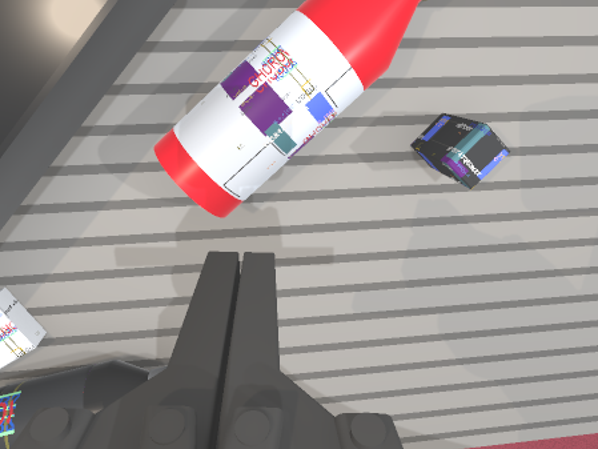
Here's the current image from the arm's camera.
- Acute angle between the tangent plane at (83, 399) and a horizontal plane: 51 degrees
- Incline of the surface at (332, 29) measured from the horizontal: 21 degrees
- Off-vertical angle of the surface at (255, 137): 85 degrees
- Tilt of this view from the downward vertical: 21 degrees
